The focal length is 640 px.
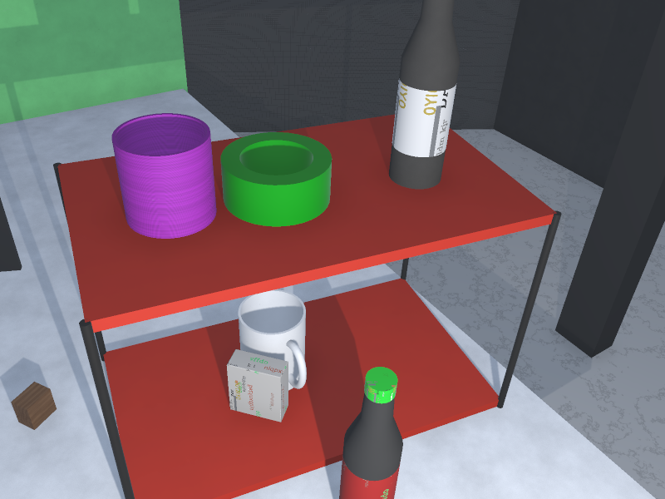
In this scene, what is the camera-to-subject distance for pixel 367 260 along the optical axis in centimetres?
60.8

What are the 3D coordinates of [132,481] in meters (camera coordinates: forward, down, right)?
(0.738, 0.269, -0.232)

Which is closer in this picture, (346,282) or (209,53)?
(346,282)

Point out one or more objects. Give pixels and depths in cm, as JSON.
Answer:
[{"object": "bottle", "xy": [372, 442], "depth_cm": 61.5}, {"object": "block", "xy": [34, 405], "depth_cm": 79.2}, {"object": "mug", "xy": [275, 318], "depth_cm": 88.5}]

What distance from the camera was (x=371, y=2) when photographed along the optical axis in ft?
8.660

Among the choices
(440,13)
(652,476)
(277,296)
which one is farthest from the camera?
(652,476)

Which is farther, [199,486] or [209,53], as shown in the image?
[209,53]

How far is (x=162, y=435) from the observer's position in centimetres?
79.1

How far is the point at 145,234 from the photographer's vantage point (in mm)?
617

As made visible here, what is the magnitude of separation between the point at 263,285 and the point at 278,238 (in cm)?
6.8

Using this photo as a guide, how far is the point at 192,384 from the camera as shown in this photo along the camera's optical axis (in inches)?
33.82

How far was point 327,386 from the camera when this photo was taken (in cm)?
86.7

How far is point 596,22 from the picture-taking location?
2.440 m

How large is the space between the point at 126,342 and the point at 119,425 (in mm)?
163

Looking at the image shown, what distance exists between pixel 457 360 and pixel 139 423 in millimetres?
442

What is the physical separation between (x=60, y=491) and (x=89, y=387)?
0.156 metres

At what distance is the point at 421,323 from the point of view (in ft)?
3.197

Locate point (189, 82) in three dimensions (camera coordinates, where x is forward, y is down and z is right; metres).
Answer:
(2.755, -0.721, -0.620)
